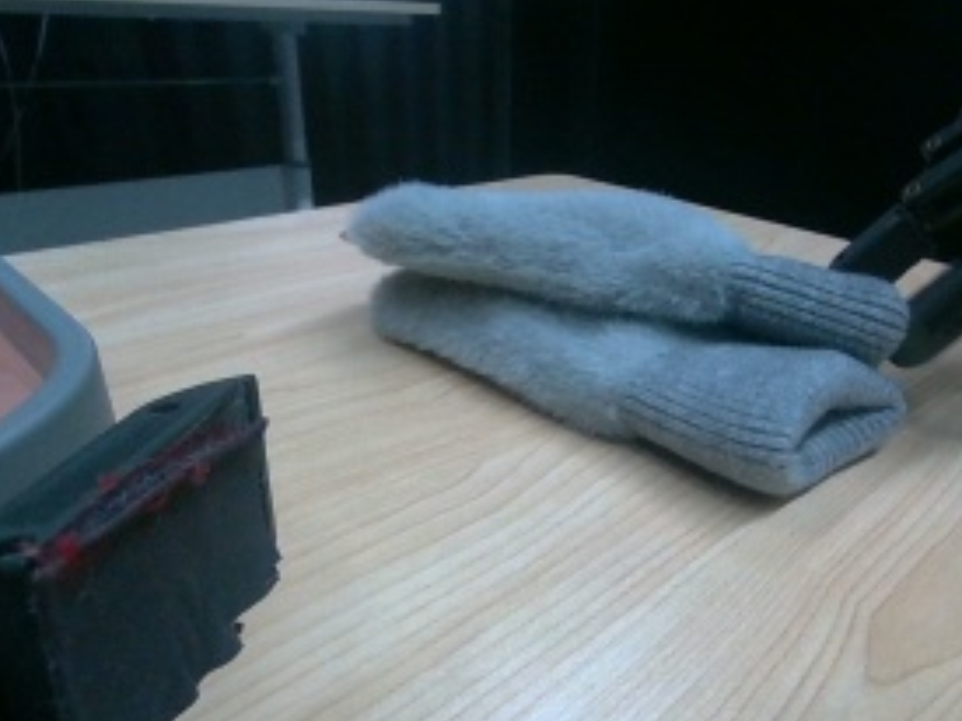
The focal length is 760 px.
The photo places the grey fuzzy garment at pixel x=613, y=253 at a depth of 288 mm.
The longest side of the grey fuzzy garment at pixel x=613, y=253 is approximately 205 mm.
